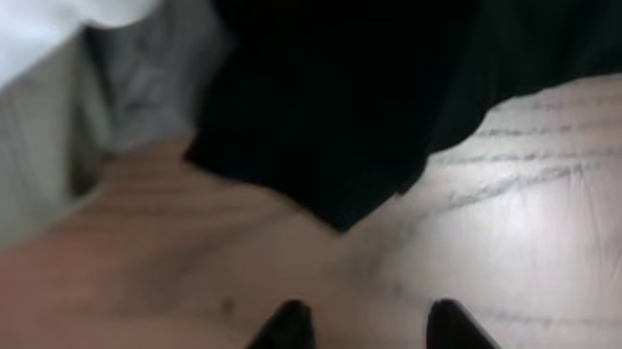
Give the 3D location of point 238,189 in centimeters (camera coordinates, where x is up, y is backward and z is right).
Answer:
(-0.5, -21.0, -2.6)

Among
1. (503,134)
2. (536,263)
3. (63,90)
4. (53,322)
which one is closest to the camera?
(63,90)

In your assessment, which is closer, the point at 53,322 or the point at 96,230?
the point at 96,230

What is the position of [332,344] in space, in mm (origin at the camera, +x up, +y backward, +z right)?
(-73, -242, 10)

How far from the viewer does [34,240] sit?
0.24m

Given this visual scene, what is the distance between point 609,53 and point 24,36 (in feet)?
0.51

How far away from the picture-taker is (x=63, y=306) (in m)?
0.26

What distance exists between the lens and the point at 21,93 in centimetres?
12.8

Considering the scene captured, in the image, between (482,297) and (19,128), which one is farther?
(482,297)

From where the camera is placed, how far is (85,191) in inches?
6.74

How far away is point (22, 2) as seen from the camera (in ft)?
0.32

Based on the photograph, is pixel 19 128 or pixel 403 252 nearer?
pixel 19 128

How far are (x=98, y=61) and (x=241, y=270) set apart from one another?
108 millimetres

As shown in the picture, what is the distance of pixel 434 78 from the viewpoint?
0.14 m

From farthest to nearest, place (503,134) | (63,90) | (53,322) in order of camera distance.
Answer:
(53,322) > (503,134) > (63,90)

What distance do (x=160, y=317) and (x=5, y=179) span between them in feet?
0.40

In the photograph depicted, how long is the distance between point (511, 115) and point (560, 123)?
0.02m

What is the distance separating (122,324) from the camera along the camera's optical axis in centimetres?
25.6

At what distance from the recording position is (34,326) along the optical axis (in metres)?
0.27

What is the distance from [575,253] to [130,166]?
170mm

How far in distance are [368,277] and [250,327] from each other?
0.06 meters

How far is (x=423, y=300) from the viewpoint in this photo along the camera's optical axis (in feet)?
0.73

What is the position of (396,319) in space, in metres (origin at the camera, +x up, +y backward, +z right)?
(-0.060, -0.229, 0.036)
